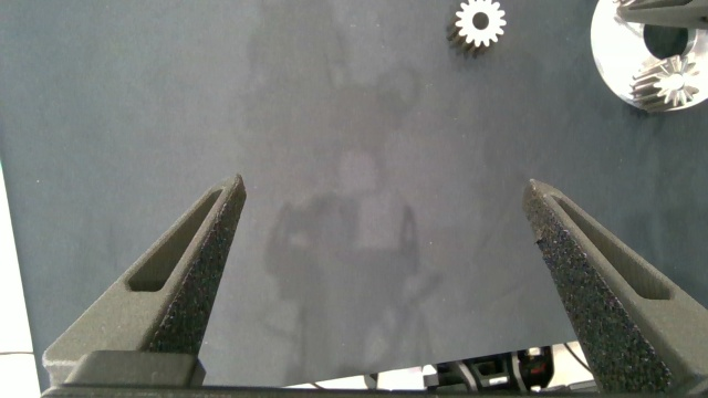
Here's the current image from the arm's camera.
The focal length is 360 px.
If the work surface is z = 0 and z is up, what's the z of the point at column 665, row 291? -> It's 24.3cm up.
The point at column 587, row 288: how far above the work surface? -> It's 23.3cm up.
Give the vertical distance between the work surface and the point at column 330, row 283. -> Its height is 0.0cm.
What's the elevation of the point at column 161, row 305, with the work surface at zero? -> It's 24.3cm up.
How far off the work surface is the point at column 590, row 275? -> It's 23.5cm up.
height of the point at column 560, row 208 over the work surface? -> Its height is 21.6cm.
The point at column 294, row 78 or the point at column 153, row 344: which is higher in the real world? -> It's the point at column 153, row 344.
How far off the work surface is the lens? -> It's 31.6cm up.
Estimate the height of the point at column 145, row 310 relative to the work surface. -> It's 24.4cm up.
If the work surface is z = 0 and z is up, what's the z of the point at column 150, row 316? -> Its height is 24.5cm.
